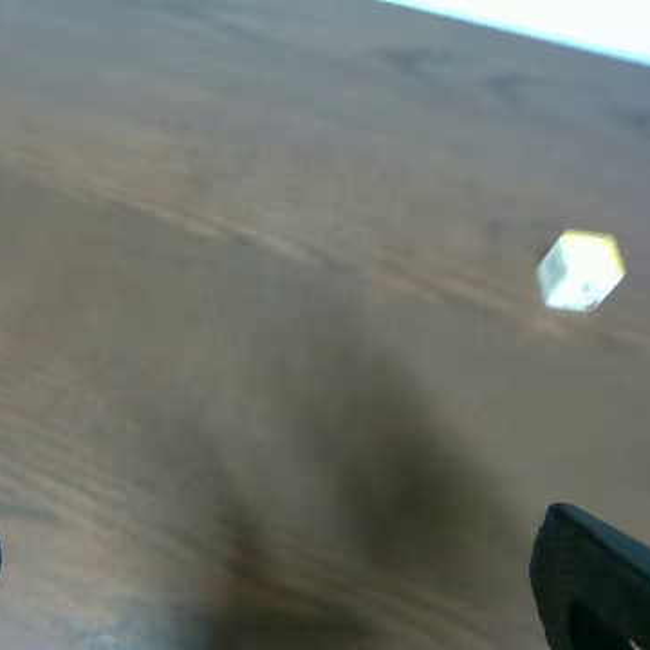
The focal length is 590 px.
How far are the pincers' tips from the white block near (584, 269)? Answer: around 29.8 centimeters
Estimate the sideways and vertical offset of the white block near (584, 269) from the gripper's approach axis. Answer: right: 18.0 centimeters, then down: 4.2 centimeters
